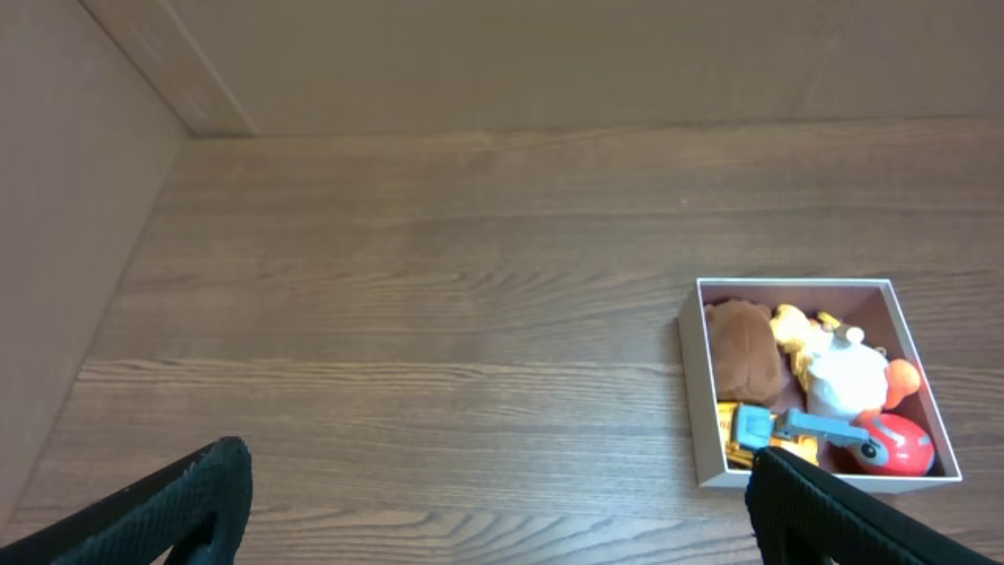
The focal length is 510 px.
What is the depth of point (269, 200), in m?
0.729
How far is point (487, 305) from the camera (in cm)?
62.6
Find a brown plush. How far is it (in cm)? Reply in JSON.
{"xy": [744, 347], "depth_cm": 49.0}
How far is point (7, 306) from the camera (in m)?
0.534
